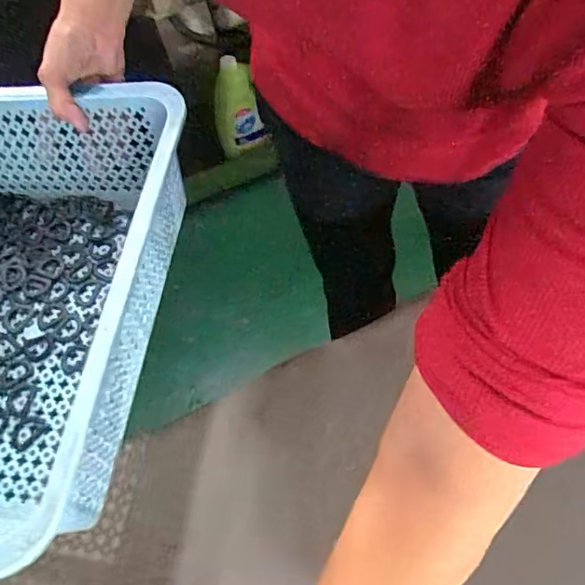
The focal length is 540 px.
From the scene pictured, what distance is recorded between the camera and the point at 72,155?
1.757ft

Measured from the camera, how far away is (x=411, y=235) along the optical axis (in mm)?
732

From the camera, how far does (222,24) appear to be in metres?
1.564

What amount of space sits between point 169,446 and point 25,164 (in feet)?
1.061

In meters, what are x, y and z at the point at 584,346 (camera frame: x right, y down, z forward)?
(0.103, 0.019, 0.194)

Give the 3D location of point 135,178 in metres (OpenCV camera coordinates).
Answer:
(-0.157, -0.114, 0.543)

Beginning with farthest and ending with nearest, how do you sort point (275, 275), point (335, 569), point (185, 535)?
1. point (275, 275)
2. point (185, 535)
3. point (335, 569)

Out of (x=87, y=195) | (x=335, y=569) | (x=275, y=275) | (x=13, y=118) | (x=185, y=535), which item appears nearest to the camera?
(x=335, y=569)

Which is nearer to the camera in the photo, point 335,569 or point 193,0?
point 335,569

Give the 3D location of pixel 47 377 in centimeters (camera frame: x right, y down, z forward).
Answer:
(-21.8, 7.5, 47.8)

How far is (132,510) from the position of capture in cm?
46.9

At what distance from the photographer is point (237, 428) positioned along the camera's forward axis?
0.513 meters

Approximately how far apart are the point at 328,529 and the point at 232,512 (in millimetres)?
84

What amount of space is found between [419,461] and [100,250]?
1.302 ft

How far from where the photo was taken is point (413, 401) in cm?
27.7

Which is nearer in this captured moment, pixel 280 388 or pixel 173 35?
pixel 280 388

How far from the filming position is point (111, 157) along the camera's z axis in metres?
0.529

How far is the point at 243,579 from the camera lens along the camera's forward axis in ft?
1.450

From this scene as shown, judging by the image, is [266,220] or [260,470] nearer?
[260,470]

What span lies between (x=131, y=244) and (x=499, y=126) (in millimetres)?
313

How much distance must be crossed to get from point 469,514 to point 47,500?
0.227 meters

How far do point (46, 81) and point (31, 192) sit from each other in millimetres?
155

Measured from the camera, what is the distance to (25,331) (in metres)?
0.503
